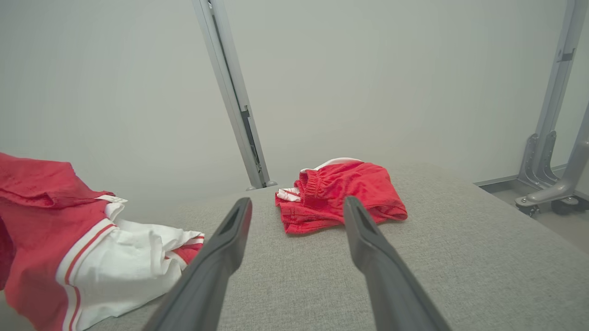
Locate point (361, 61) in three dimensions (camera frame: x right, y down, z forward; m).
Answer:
(0.196, -0.295, 0.661)

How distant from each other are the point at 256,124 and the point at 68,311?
1.880ft

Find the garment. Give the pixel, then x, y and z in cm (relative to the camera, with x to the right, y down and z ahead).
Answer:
[69,248], at (-21.5, 8.2, 20.9)

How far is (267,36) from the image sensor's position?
0.620 metres

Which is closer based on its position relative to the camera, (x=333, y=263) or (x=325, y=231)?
(x=333, y=263)

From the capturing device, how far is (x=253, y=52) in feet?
2.076

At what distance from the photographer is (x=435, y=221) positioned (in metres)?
0.287

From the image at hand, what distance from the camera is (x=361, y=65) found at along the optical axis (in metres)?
0.665

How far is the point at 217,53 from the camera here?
623 millimetres

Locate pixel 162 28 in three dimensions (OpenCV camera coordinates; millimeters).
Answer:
(-345, -353, 586)

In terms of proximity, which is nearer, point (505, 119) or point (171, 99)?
point (171, 99)

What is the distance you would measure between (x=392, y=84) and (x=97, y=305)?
788 millimetres

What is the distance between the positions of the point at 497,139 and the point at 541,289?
0.813 m

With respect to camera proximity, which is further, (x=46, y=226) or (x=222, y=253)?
(x=46, y=226)

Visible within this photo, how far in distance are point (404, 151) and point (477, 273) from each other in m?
0.624

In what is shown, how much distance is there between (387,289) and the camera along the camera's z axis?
6.6 cm

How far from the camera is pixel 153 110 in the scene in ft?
2.164

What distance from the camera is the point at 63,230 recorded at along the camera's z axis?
0.219m
